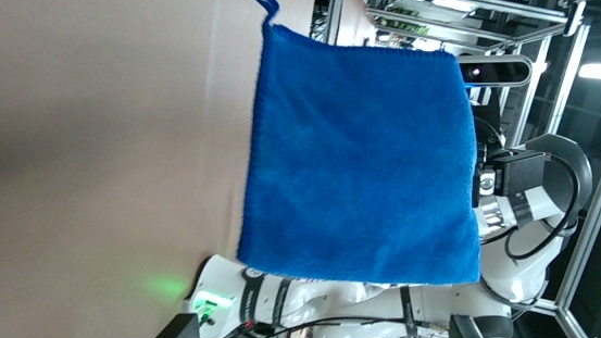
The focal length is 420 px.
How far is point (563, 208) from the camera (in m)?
0.505
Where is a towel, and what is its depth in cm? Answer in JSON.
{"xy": [363, 159], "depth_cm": 23.6}
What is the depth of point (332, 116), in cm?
23.8
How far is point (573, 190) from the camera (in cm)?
49.9
